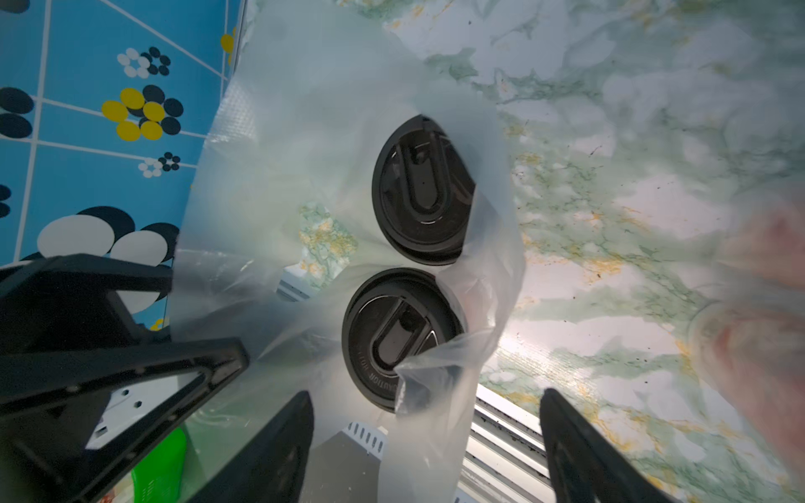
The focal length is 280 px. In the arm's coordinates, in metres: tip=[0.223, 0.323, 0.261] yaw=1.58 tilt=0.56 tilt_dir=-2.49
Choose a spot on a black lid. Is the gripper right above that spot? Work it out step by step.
Black lid: pixel (426, 236)
Spot straight below the gripper: (494, 287)
Gap right in the image ≈ -0.021 m
Gap up in the image ≈ 0.054 m
Image right, in the arm's axes = (cos(yaw), sin(yaw)) = (cos(1.58), sin(1.58)) = (-0.009, 1.000)
Image up, in the arm's axes = (-sin(yaw), cos(yaw)) = (-1.000, -0.009)
Move = gap right · image right + gap up · image up = -0.021 · (-0.009, 1.000) + 0.054 · (-1.000, -0.009) = (-0.054, -0.021) m
Target = tip + move = (0.223, 0.323) + (-0.054, -0.021) = (0.169, 0.302) m
Length of the move = √((-0.054)² + (-0.021)²) = 0.058 m
Lined up (within 0.02 m)? 0.058 ≥ 0.02, so no
